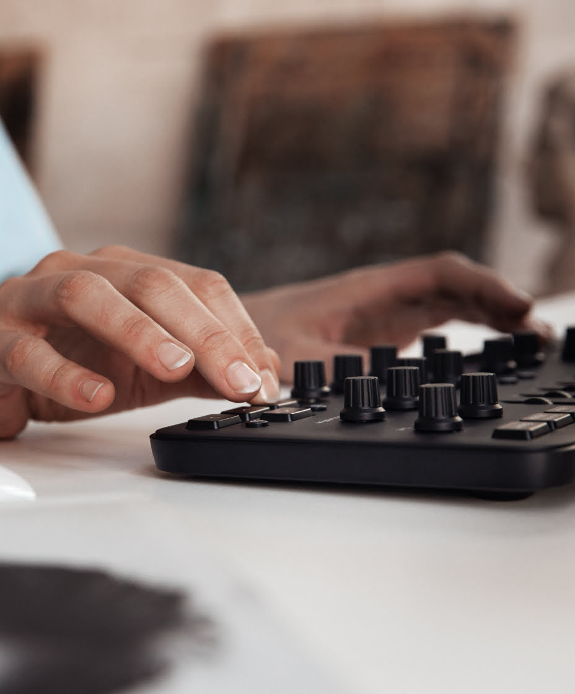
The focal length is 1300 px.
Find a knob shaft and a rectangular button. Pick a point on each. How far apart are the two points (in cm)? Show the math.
Knob shaft: at (437, 409), depth: about 40.6 cm
Rectangular button: at (521, 430), depth: about 39.2 cm
Gap in the image plane: about 2.4 cm
Depth gap = 40.6 - 39.2 = 1.4 cm
Distance = sqrt(gap in the image plane^2 + depth gap^2) = sqrt(2.4^2 + 1.4^2) = 2.8 cm
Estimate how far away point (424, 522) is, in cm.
38.4
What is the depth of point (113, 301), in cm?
49.0
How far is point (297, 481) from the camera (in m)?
0.425
